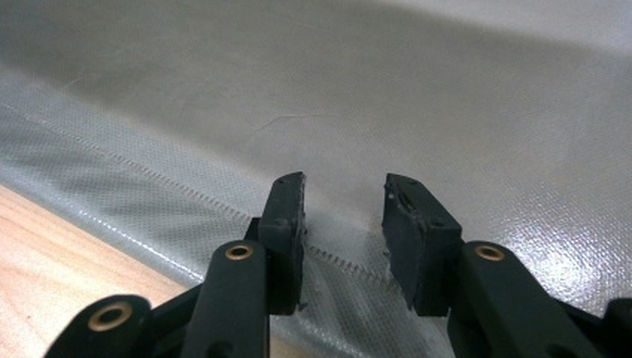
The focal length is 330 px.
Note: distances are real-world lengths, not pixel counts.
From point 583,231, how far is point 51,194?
0.190 meters

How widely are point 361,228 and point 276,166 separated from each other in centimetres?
3.7

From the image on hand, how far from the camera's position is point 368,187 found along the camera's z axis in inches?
4.13

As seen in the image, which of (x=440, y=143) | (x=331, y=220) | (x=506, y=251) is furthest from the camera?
(x=440, y=143)

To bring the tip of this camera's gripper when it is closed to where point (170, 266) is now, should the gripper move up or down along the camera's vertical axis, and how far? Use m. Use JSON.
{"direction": "down", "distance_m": 0.020}

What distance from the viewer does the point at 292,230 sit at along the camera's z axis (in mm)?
69

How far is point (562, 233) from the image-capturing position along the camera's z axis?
4.28 inches

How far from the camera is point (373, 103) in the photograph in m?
0.139

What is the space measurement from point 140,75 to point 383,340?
160 mm

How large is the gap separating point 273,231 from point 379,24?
0.157 metres

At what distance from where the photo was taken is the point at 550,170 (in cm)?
12.2

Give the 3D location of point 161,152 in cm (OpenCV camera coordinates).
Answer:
(-5.7, -1.0, 12.1)

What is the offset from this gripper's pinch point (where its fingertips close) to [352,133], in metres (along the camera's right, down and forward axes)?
(0.006, -0.024, 0.013)

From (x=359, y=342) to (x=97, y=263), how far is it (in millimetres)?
91

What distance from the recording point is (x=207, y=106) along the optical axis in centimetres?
14.0

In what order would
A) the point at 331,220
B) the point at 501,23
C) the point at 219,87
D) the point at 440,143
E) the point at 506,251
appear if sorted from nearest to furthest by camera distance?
the point at 506,251 < the point at 331,220 < the point at 440,143 < the point at 219,87 < the point at 501,23

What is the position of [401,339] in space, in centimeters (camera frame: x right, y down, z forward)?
(2.1, 3.9, 7.9)

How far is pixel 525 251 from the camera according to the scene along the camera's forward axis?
9.1cm

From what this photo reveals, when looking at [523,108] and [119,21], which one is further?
[119,21]

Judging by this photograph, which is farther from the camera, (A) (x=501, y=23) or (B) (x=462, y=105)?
(A) (x=501, y=23)

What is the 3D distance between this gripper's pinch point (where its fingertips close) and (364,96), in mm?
54

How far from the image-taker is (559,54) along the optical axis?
0.166 meters

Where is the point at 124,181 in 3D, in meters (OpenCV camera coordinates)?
(-0.065, 0.001, 0.109)

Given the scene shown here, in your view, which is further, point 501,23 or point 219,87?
point 501,23

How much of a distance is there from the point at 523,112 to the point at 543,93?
0.088 ft

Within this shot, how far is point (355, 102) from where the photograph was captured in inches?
5.51

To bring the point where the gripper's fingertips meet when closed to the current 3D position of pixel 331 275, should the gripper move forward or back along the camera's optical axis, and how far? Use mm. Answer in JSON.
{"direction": "back", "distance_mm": 24}
